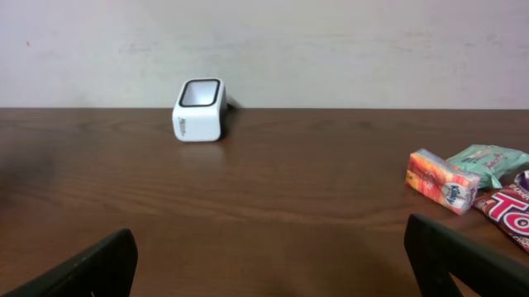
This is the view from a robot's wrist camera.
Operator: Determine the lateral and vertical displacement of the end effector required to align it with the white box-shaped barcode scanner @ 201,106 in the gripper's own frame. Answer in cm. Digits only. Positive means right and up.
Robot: (-11.0, -5.8)
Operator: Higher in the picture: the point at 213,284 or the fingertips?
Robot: the fingertips
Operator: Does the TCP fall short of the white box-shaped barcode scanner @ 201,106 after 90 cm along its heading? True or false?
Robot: false
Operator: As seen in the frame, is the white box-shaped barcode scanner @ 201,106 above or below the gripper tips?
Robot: above
